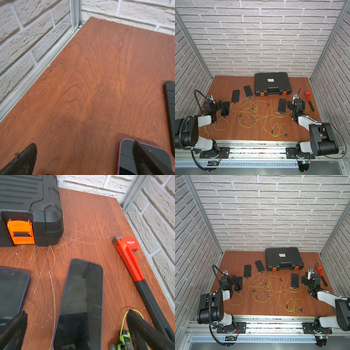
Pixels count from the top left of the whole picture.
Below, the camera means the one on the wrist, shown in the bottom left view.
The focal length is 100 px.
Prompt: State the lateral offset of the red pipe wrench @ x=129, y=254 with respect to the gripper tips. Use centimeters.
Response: 12.7 centimeters right

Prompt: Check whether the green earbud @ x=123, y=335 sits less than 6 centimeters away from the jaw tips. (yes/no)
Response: no

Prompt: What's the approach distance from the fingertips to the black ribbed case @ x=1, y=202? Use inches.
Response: approximately 4.1 inches

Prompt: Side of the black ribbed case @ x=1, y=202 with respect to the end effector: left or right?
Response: left

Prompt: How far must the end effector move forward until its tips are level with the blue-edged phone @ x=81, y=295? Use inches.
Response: approximately 2.7 inches

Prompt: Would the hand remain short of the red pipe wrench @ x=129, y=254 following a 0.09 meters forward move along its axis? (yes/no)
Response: yes

